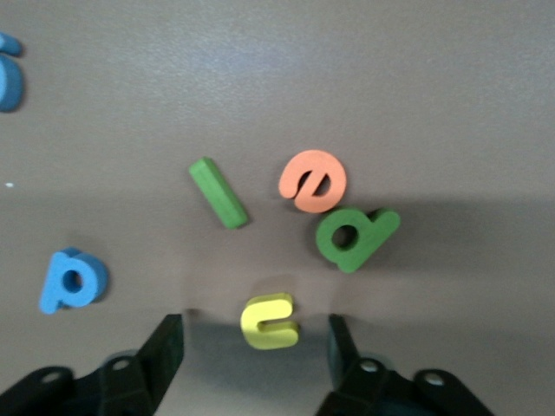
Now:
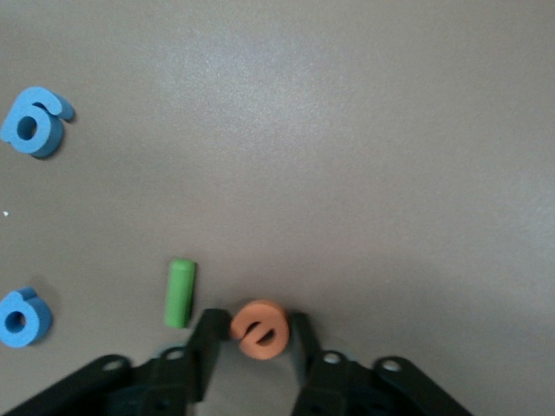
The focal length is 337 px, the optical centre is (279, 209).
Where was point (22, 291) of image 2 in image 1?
[64, 250]
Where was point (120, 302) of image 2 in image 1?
[161, 220]
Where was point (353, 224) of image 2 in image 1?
[364, 18]
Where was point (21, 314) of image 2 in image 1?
[74, 272]
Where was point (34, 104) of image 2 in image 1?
out of view
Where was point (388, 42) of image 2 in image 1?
out of view
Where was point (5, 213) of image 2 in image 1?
[9, 184]
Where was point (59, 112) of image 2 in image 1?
[1, 46]
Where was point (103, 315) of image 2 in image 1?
[152, 241]
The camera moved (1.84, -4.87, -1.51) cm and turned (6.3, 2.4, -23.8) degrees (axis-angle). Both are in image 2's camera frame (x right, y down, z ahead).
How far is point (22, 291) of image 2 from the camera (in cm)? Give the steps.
Same point in image 1: (64, 250)
Lens distortion: small
Corrected for the turn = (64, 250) rotated by (-6.3, -2.4, 23.8) degrees = (37, 192)
Parallax in y = 192 - 291 = -99 px
Pixels from centre = 192 - 209 = -17 px
Depth = (focal length * move down - pixels from centre * move ahead) / parallax = (337 * (-4.87) - (-17) * (-1.51)) / (-99) = (-1641.19 - 25.67) / (-99) = -1666.86 / (-99) = 16.8 cm
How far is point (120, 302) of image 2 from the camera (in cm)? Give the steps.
Same point in image 1: (161, 220)
Lens distortion: small
Corrected for the turn = (161, 220) rotated by (-6.3, -2.4, 23.8) degrees = (143, 204)
Parallax in y = 204 - 302 = -98 px
Pixels from centre = 204 - 209 = -5 px
Depth = (focal length * move down - pixels from centre * move ahead) / parallax = (337 * (-4.87) - (-5) * (-1.51)) / (-98) = (-1641.19 - 7.55) / (-98) = -1648.74 / (-98) = 16.8 cm
